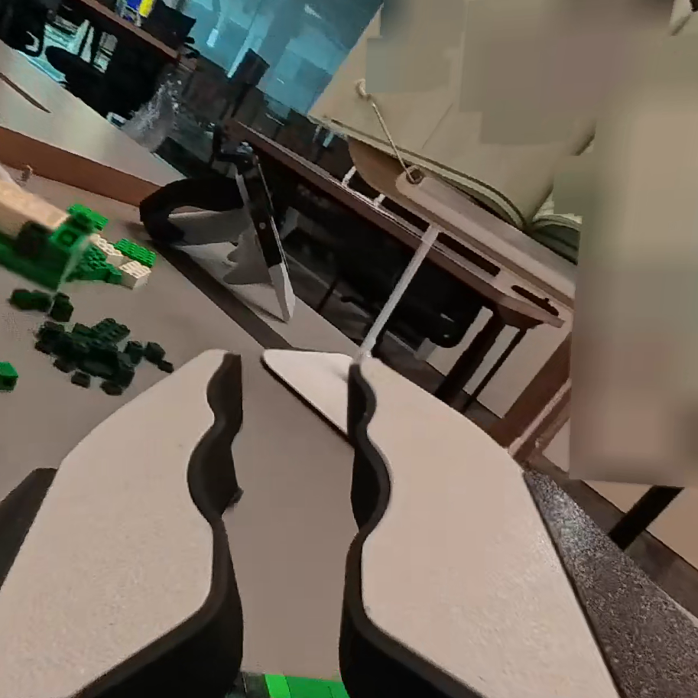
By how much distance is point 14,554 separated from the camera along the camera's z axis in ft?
0.238

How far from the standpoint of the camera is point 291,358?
49.6 centimetres

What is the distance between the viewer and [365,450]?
0.320 ft

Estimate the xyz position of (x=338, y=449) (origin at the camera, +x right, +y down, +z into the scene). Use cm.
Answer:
(-1.0, 7.0, 39.9)

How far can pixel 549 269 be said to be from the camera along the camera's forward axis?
416 millimetres

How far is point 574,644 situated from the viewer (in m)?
0.068

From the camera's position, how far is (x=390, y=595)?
72mm

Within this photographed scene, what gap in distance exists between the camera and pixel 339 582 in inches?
10.54

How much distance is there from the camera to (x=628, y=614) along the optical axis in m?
0.073

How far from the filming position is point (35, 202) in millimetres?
197
